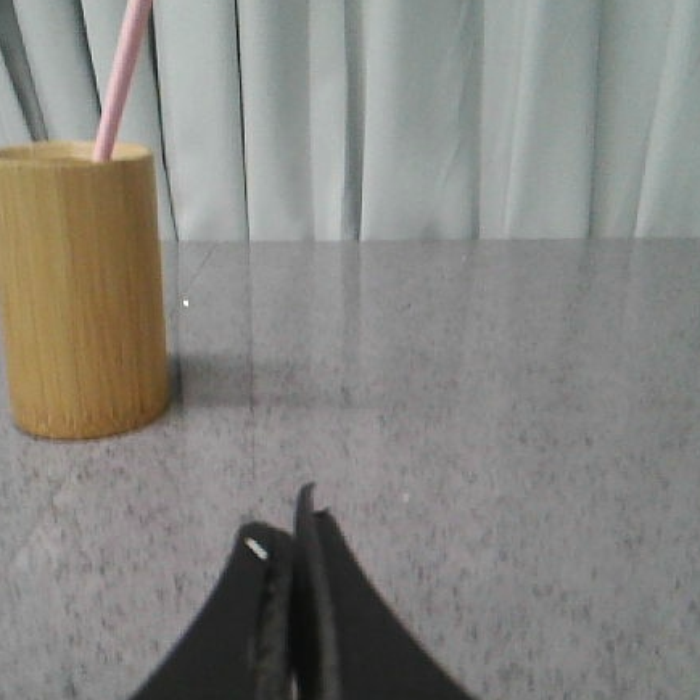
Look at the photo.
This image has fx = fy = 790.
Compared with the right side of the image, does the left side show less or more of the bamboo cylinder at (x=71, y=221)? More.
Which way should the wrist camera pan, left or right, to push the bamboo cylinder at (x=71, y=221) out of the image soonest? Right.
